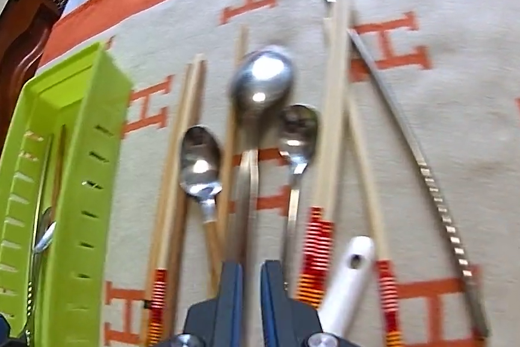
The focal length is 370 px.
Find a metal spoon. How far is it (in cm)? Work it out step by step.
Position in the image: (297, 121)
Edge pixels: (293, 246), (299, 104)
Apparent span = √((299 − 293)² + (246 − 104)²) = 142 px
Actual span ≈ 7.4 cm
Depth = focal length × actual span ÷ apparent span = 370 × 7.4 ÷ 142 = 19.3 cm
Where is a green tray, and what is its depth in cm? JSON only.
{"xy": [65, 330], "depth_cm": 19.1}
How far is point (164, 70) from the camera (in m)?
0.270
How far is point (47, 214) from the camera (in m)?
0.274
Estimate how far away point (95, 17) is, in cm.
36.5
